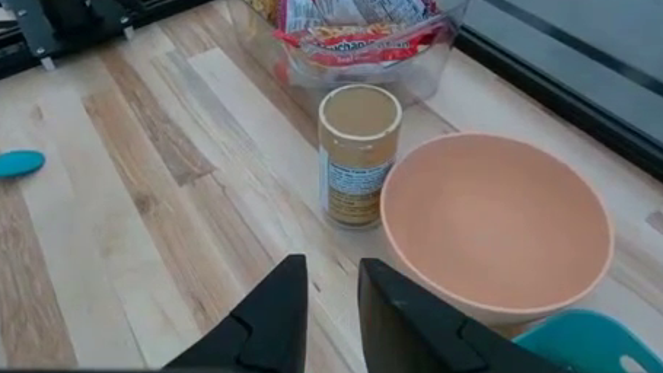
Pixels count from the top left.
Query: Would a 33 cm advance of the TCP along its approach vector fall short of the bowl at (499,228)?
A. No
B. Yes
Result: A. No
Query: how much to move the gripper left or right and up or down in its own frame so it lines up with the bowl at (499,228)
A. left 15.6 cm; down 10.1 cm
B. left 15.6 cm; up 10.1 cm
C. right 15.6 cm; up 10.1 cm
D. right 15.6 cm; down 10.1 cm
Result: D. right 15.6 cm; down 10.1 cm
